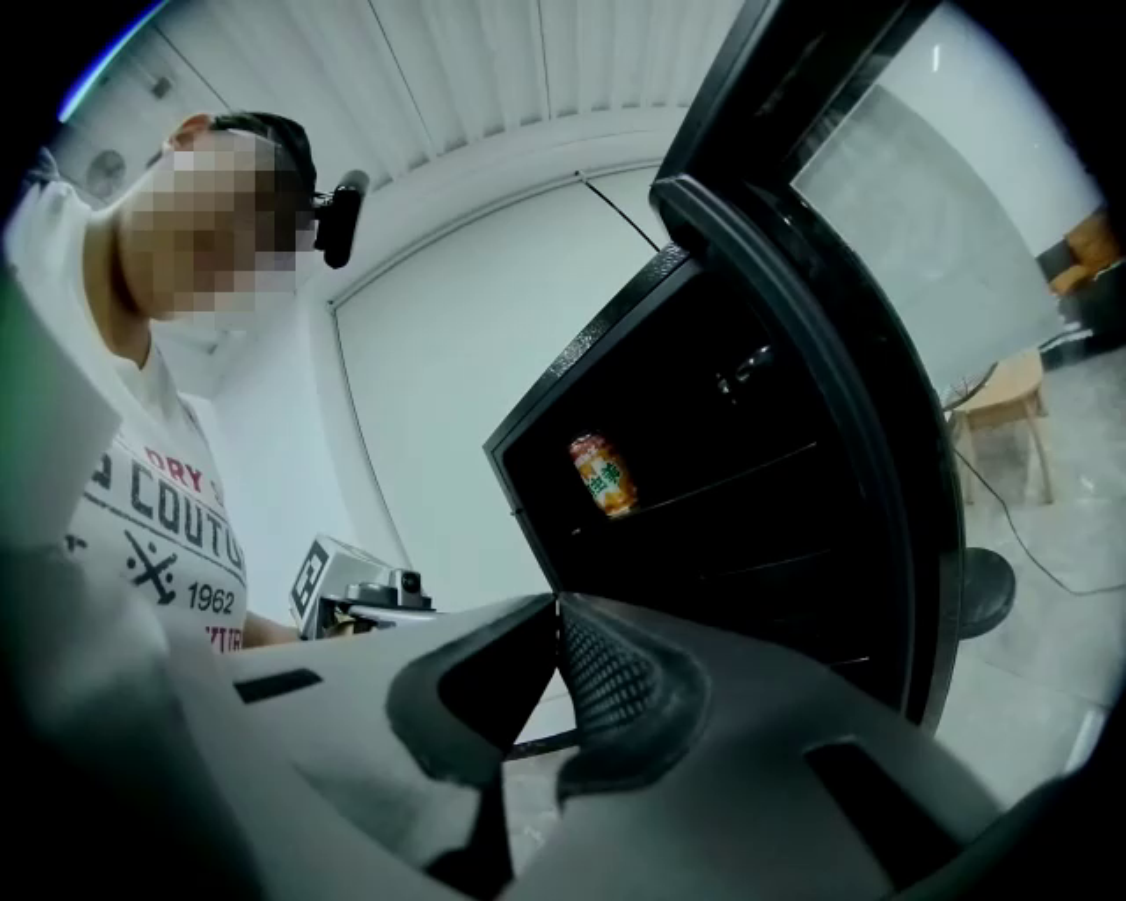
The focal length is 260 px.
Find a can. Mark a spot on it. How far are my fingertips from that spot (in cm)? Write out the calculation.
Where the fingertips would meet: at (547, 578), depth ≈ 10.7 cm
Can: at (604, 474), depth ≈ 32.2 cm
Forward = object depth - fingertip depth = 32.2 - 10.7 = 21.5 cm
Right of the fingertips ≈ 5.6 cm
Down from the fingertips ≈ -2.7 cm
Total distance = sqrt(forward^2 + right^2 + down^2) = sqrt(21.5^2 + 5.6^2 + (-2.7)^2) = 22.4 cm
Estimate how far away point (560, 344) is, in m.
1.038
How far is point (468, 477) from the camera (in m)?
1.005
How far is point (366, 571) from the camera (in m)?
0.164
